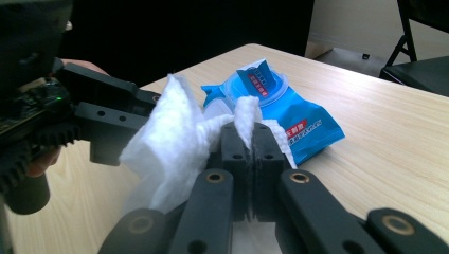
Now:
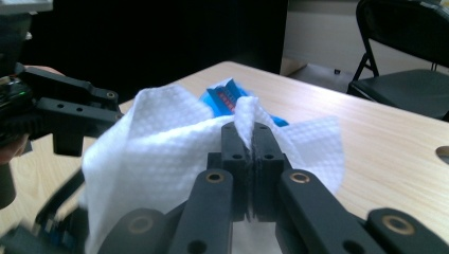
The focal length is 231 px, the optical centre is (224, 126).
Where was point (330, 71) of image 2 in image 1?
[358, 56]
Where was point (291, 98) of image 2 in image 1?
[323, 83]
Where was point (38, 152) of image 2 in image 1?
hidden
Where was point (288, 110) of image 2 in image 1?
[320, 96]
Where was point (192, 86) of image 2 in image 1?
[216, 69]
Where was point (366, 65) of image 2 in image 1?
[403, 49]
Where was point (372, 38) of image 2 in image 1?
[412, 19]
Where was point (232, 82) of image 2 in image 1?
[265, 63]
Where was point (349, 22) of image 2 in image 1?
[388, 1]
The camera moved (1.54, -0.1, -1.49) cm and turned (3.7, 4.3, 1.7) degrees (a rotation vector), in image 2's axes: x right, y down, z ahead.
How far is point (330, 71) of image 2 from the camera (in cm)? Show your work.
Match in image 1: (358, 56)
Lens distortion: small
Without the rotation = (358, 56) rotated by (-3.7, -4.3, -1.7) degrees = (332, 71)
Disparity in x = 332 - 330 = 2 px, too small to triangulate
Depth ≈ 200.3 cm
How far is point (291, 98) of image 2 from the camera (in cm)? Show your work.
Match in image 1: (323, 83)
Lens distortion: small
Without the rotation = (323, 83) rotated by (-3.7, -4.3, -1.7) degrees = (301, 97)
Disparity in x = 301 - 291 = 10 px
Pixels from centre = 301 - 224 = 77 px
Depth = (focal length * move right - pixels from centre * move ahead) / disparity = (231 * 1.54 - 77 * (-1.49)) / 10 = (355.74 - (-114.73)) / 10 = 470.47 / 10 = 47.0 cm
